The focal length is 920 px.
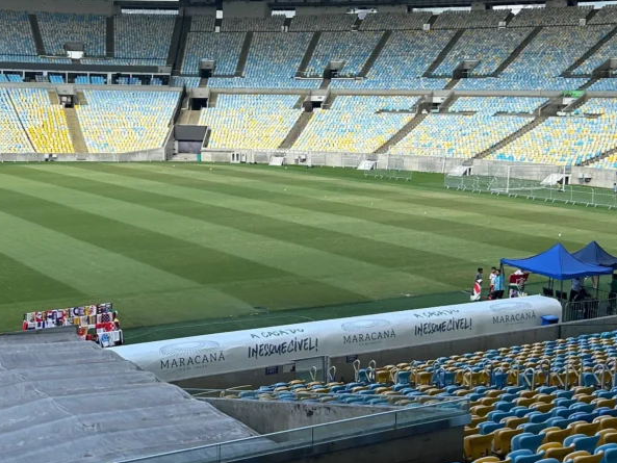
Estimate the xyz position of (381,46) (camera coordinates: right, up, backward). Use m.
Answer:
(6.23, 16.04, -80.15)

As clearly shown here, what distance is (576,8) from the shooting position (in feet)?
248

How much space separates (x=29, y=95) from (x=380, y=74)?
29.1m

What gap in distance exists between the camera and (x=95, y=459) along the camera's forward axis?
29.5 feet

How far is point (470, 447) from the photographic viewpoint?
1030 cm

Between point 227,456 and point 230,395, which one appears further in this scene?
point 230,395

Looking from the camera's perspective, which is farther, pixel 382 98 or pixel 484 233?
pixel 382 98

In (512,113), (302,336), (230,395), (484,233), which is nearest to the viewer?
(230,395)

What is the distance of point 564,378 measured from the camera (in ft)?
49.7

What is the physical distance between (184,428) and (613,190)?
43176 millimetres

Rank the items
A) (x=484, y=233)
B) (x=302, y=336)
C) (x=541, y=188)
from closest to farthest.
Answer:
(x=302, y=336)
(x=484, y=233)
(x=541, y=188)

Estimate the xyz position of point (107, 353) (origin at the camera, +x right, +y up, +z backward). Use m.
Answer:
(-3.08, -1.87, -13.95)

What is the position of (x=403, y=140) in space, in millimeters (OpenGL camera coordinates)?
(6621, 6464, -66375)

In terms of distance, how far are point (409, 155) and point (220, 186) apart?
17.8 meters

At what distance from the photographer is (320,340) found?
17645mm

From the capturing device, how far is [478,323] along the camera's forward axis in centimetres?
1982

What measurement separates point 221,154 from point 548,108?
23.5m

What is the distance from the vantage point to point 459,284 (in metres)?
26.2

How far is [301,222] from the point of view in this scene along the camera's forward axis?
3700 cm

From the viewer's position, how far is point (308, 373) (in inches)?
688

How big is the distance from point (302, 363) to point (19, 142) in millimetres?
54122

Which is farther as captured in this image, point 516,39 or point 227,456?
point 516,39

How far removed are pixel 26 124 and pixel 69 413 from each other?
6217cm
